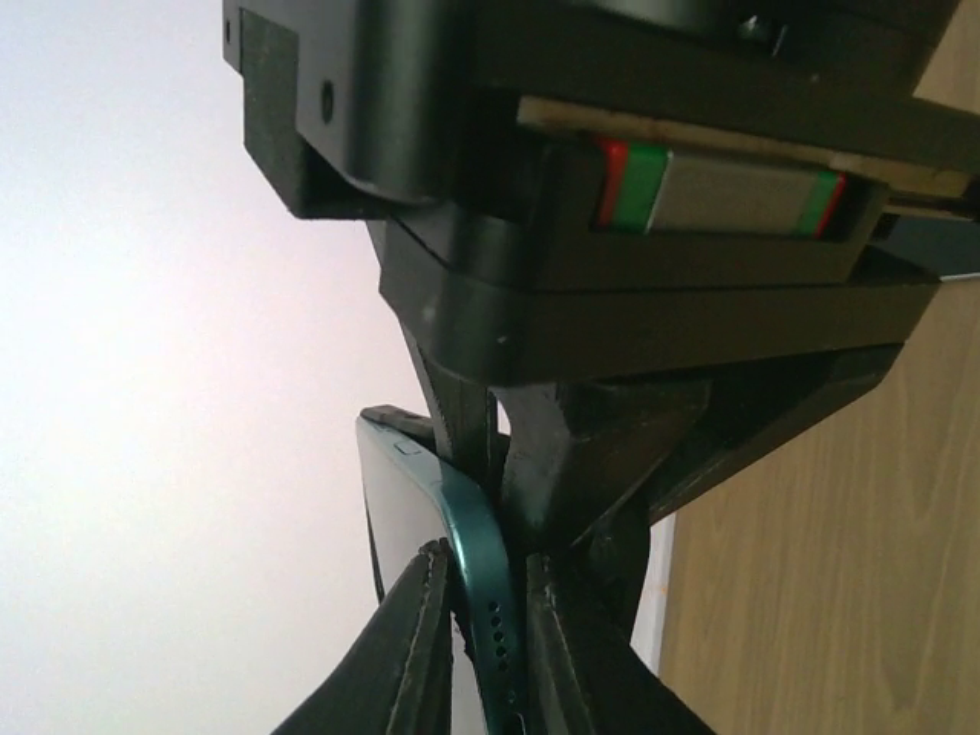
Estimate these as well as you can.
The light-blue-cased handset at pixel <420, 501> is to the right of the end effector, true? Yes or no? No
